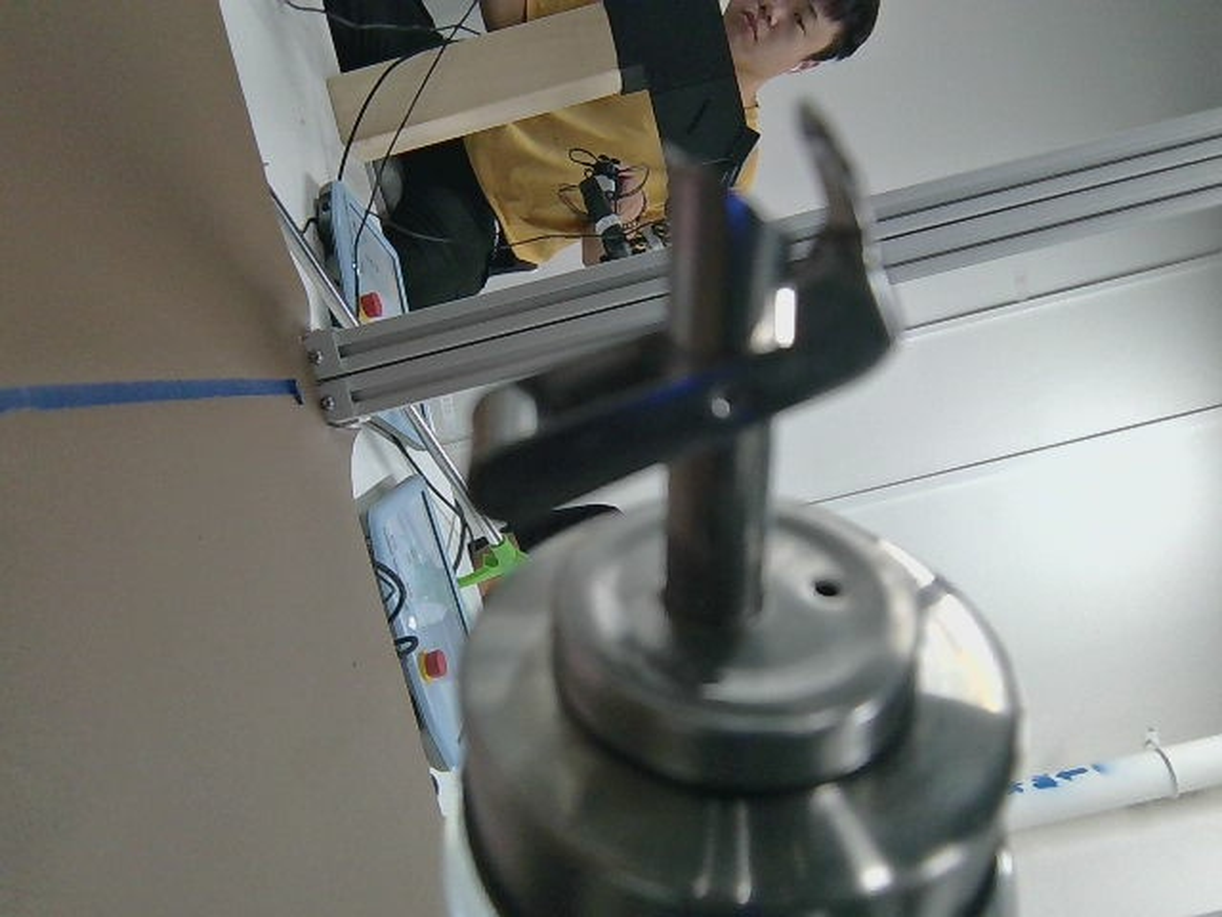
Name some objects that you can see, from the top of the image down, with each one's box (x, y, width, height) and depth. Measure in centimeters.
1. wooden board: [328, 4, 294, 156], 120.8 cm
2. aluminum extrusion beam: [307, 109, 915, 313], 57.5 cm
3. metal rod: [664, 166, 105, 461], 13.7 cm
4. metal rod: [269, 187, 88, 142], 88.4 cm
5. blue tape strip: [0, 378, 302, 37], 36.1 cm
6. blue control box: [367, 476, 101, 294], 98.1 cm
7. red emergency stop button: [418, 650, 31, 30], 91.8 cm

